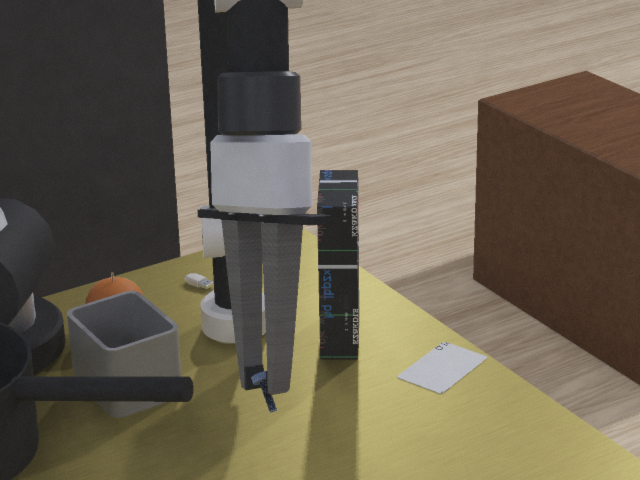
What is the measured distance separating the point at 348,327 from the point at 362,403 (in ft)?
0.300

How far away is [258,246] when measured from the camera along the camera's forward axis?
1.093 meters

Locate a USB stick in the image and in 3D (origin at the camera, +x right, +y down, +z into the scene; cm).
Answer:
[198,281], at (-13.5, 4.6, 172.0)

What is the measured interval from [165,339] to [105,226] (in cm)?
67.5

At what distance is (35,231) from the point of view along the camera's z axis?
157.0cm

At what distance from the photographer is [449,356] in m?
1.581

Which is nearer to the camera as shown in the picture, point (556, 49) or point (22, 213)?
point (22, 213)

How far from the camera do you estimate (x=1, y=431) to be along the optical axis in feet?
4.512

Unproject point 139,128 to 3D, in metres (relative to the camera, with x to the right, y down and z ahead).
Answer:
(-0.245, -0.151, 2.106)

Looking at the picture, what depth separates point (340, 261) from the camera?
153.0 cm

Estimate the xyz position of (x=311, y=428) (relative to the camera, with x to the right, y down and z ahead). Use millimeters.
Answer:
(-8, 178, 1469)

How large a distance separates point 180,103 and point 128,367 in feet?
8.859

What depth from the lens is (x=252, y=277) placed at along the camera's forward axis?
1.091m

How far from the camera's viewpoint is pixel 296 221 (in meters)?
1.035

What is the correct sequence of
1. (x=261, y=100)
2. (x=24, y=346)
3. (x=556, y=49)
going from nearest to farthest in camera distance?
(x=261, y=100), (x=24, y=346), (x=556, y=49)

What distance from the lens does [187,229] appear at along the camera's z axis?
3.443 meters

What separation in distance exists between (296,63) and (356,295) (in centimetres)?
289.0

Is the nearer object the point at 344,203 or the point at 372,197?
the point at 344,203

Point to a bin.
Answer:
(117, 330)
